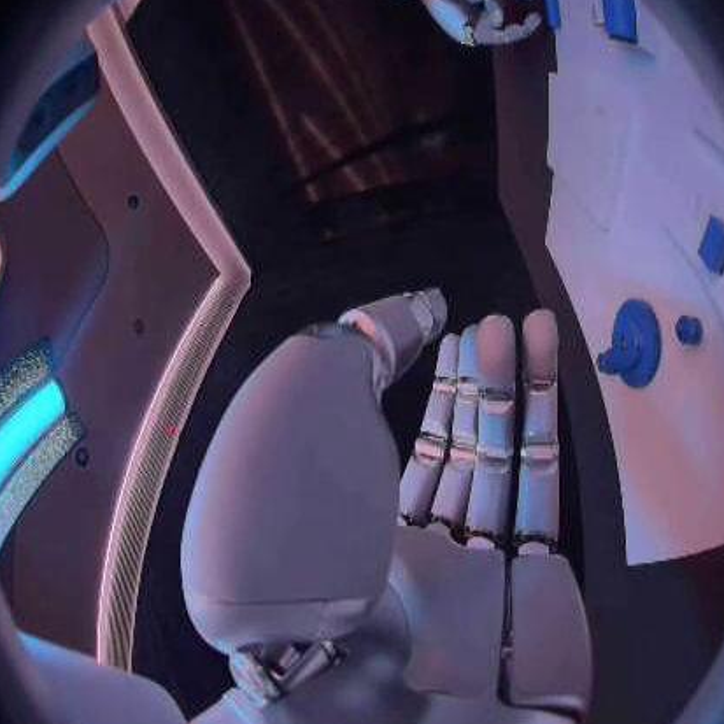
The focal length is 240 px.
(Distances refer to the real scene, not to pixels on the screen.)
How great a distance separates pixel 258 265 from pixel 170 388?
875mm

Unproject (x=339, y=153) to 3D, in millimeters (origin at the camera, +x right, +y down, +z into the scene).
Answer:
(-131, -881, 1090)

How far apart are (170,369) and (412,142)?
58.34 inches

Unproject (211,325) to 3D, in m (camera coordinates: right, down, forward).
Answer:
(-0.854, -0.178, 1.207)

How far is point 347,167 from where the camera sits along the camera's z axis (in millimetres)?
1131

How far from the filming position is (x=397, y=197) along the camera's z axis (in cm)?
117.8

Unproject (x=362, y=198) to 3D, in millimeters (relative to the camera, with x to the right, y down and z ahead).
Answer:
(-8, -727, 1224)

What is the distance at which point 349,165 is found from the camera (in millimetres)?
1124

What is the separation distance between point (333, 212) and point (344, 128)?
0.394 m

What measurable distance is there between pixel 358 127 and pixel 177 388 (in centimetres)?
135.8

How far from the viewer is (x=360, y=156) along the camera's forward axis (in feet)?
3.559

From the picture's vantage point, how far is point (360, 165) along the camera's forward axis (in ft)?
3.660

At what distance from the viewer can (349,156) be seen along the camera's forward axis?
1.094 meters

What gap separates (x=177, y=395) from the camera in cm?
98.9

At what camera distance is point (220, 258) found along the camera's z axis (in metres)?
1.278

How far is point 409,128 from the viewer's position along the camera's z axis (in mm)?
944
